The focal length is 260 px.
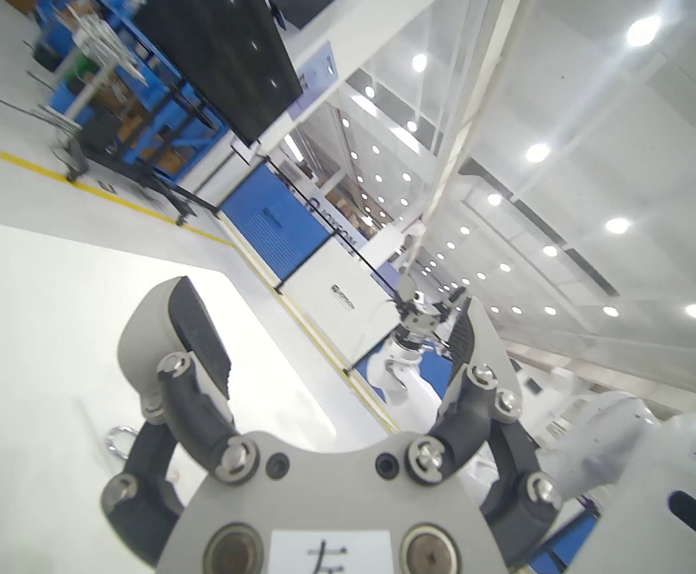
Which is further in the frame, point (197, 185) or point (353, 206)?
point (353, 206)

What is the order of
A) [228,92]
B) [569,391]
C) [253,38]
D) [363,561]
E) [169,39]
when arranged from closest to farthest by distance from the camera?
[363,561] → [169,39] → [253,38] → [228,92] → [569,391]

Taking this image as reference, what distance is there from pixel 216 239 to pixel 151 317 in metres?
3.26

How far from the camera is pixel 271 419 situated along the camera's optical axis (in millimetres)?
519

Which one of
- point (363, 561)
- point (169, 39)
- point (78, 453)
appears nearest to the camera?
point (363, 561)

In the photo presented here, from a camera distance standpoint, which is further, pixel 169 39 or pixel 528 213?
pixel 528 213

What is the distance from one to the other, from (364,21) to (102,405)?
407.6cm

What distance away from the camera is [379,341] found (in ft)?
10.45

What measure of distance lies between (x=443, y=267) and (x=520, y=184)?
2.84 metres

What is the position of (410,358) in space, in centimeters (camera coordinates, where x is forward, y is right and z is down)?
(52.9, 14.9, 14.6)

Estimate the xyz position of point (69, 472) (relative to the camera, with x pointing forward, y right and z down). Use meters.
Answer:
(0.221, -0.256, 0.177)

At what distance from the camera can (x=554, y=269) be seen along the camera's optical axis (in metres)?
4.56

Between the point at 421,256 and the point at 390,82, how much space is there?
12.663ft

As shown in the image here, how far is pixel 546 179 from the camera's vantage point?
370.3 centimetres

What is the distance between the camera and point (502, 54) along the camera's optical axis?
10.440ft

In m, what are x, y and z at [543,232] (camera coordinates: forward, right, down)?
(4.301, 3.515, -0.935)

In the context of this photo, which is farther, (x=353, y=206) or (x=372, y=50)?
(x=353, y=206)

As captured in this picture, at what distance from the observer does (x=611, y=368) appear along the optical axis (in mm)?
4410

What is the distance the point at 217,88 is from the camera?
2.00 m

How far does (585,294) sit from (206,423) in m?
6.15

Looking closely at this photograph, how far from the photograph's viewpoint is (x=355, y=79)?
488.9 centimetres

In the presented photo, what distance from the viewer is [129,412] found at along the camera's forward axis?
30.8 centimetres

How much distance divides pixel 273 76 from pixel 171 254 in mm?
1784
